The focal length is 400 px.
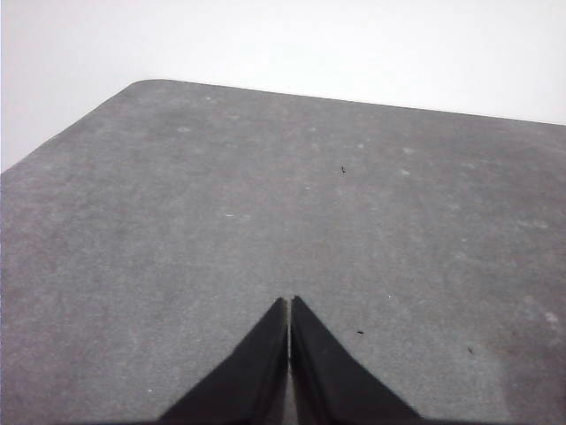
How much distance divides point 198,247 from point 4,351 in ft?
0.466

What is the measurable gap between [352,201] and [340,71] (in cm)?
34.6

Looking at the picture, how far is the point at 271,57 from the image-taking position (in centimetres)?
66.9

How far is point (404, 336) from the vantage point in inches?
10.65

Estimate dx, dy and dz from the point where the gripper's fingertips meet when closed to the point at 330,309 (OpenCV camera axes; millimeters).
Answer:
(28, 39, 162)

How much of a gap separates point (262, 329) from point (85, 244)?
10.56 inches

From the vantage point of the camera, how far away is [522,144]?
0.602 m

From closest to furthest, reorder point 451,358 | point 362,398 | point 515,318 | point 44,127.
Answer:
point 362,398, point 451,358, point 515,318, point 44,127

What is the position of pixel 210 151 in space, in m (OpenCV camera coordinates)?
(-0.096, -0.073, 0.481)

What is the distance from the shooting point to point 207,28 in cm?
65.0

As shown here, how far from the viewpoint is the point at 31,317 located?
10.03 inches

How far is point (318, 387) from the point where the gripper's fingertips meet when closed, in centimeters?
4.8

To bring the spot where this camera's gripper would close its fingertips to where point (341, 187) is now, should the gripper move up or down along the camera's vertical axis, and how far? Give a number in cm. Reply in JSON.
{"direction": "up", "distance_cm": 5.8}

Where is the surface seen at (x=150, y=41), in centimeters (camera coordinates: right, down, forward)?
(-22.9, -28.2, 66.4)

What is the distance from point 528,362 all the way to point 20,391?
0.303 meters

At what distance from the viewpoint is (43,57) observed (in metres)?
0.681

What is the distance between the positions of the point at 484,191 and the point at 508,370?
0.836 feet

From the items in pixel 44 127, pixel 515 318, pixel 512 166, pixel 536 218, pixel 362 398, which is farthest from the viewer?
pixel 44 127

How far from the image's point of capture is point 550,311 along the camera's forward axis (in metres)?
0.306

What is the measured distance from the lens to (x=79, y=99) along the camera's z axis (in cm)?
72.1

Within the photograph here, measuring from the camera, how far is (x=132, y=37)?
66.2 cm

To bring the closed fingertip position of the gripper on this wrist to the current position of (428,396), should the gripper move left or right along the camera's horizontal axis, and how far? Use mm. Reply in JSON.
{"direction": "right", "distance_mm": 80}

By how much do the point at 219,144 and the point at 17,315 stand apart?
30.1cm

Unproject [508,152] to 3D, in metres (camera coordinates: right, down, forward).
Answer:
(0.309, -0.085, 0.572)

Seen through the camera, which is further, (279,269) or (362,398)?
(279,269)

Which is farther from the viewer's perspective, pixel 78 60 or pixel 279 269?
pixel 78 60

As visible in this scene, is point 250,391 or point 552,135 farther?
point 552,135
